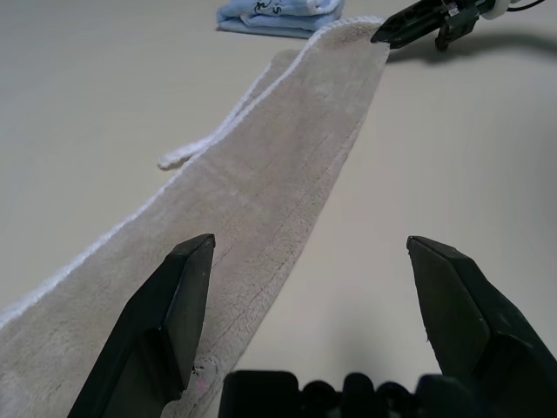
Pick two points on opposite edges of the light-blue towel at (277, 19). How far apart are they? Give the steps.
True span ~ 16.4 cm
Endpoints: (217, 19), (336, 19)
Span in pixels = 336 - 217 = 119 px
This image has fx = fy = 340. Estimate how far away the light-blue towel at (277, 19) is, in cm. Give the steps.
Depth = focal length * true span / span in pixels = 340 * 16.4 / 119 = 46.9 cm
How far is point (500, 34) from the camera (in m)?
0.444
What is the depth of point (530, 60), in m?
0.391
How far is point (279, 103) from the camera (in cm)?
34.7
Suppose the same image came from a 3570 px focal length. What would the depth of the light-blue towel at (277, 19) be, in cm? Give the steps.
Depth = focal length * true span / span in pixels = 3570 * 16.4 / 119 = 492.0 cm
